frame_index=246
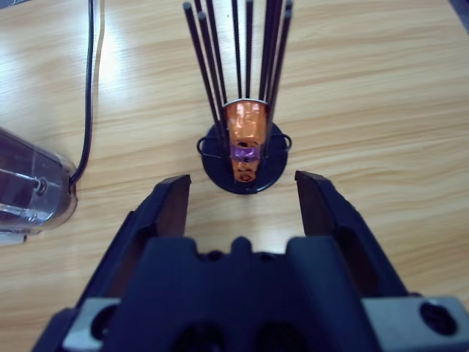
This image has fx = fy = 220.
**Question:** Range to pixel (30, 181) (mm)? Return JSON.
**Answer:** {"result_mm": 207}

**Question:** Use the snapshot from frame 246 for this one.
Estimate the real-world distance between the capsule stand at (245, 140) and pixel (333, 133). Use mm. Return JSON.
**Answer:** {"result_mm": 186}

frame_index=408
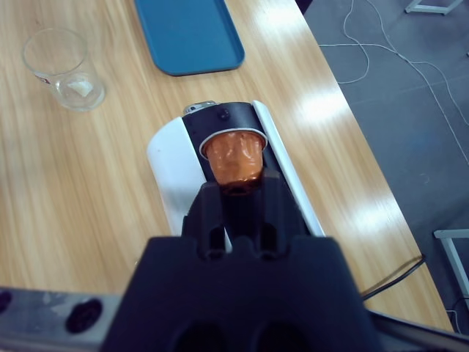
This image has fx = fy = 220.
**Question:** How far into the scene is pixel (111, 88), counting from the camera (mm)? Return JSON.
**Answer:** {"result_mm": 351}

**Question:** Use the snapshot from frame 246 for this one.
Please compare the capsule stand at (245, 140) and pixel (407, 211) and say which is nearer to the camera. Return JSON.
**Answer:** {"result": "capsule stand at (245, 140)"}

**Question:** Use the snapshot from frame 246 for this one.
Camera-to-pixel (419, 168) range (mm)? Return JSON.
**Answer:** {"result_mm": 272}

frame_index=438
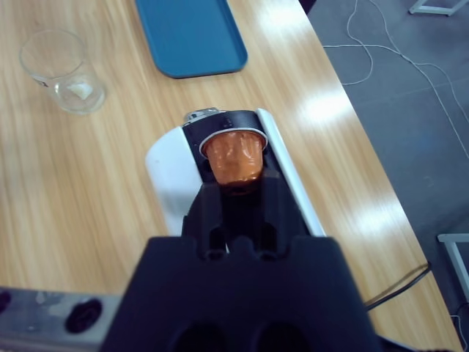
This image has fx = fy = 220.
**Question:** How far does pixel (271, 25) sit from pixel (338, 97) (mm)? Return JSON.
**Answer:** {"result_mm": 210}

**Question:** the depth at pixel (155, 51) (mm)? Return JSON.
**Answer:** {"result_mm": 375}

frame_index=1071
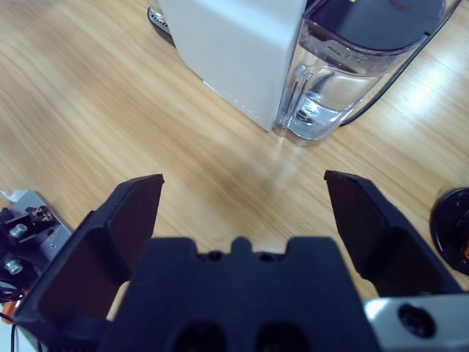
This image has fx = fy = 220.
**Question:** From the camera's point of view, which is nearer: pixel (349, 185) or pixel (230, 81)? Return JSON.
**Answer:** {"result": "pixel (349, 185)"}

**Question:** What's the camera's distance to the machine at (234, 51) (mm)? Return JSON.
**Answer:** {"result_mm": 208}

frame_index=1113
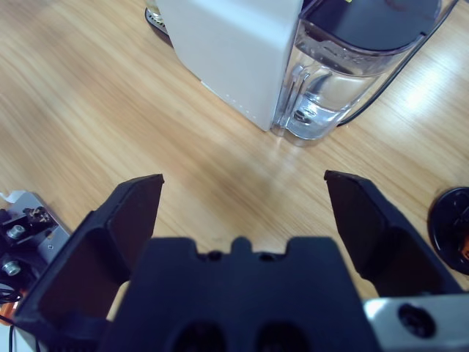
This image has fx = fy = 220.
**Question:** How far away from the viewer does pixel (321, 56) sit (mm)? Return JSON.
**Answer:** {"result_mm": 153}

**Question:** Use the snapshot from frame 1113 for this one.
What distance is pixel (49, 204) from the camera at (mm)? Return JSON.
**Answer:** {"result_mm": 288}

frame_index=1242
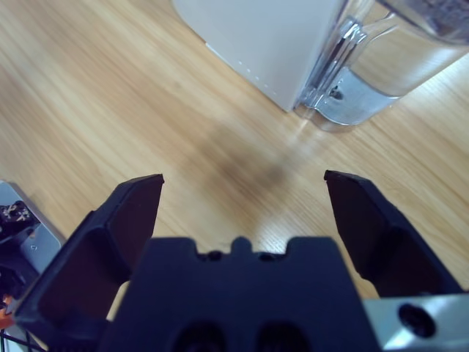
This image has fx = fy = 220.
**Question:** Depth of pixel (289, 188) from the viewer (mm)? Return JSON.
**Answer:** {"result_mm": 234}

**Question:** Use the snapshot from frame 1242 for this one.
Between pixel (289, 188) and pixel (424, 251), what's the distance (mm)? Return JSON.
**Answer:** {"result_mm": 170}

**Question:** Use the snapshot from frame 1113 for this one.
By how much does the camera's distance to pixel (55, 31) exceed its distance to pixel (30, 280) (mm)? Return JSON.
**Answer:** {"result_mm": 95}

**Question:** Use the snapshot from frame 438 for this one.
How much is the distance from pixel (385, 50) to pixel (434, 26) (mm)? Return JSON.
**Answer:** {"result_mm": 928}

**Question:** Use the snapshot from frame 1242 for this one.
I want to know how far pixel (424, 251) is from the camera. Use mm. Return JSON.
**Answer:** {"result_mm": 64}

